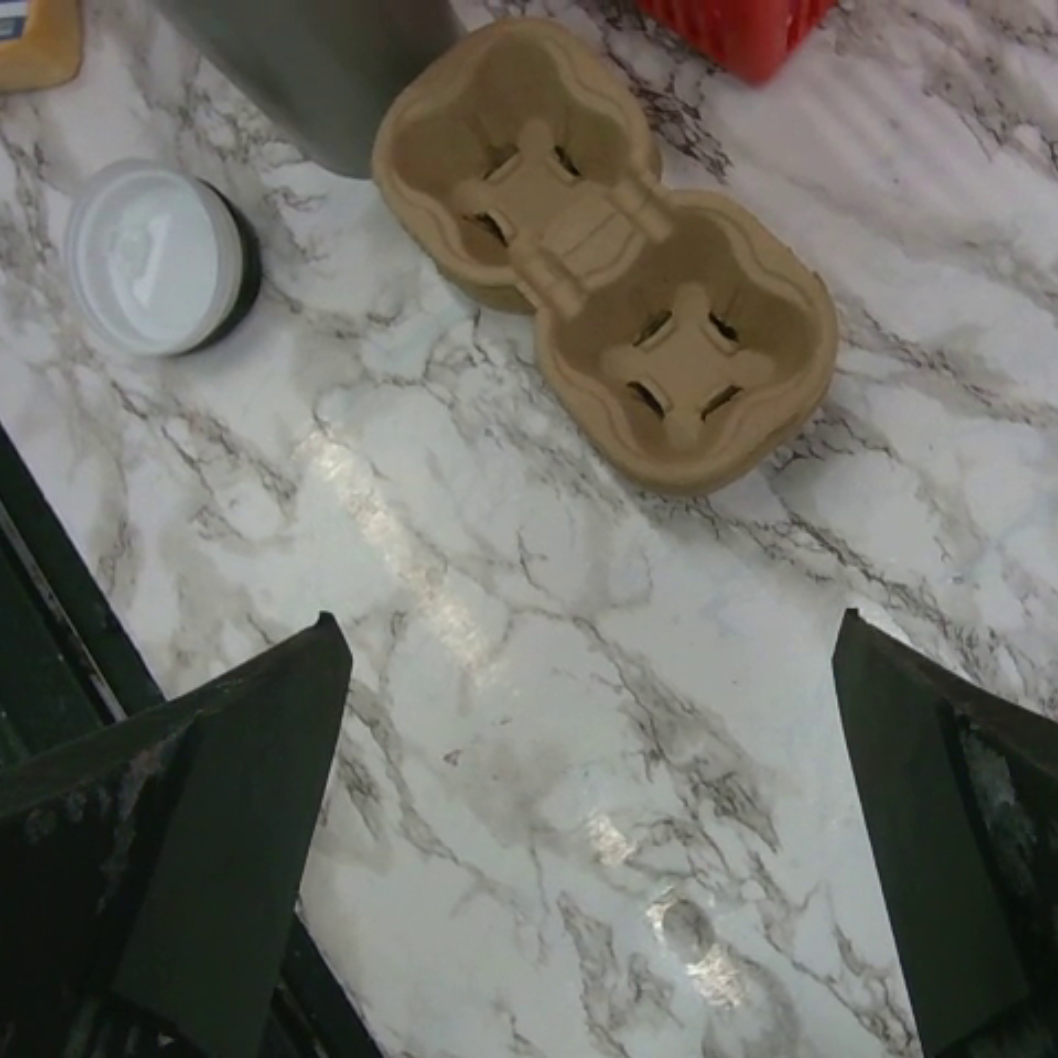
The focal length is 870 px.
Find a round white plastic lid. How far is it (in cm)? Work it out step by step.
Position in the image: (155, 236)
Edge pixels: (154, 164), (154, 353)
Apparent span = 353 - 164 = 189 px
Real span ≈ 9.1 cm
Depth = focal length * real span / apparent span = 870 * 9.1 / 189 = 41.9 cm
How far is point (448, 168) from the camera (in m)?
0.39
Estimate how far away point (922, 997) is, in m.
0.11
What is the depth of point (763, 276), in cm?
33.6
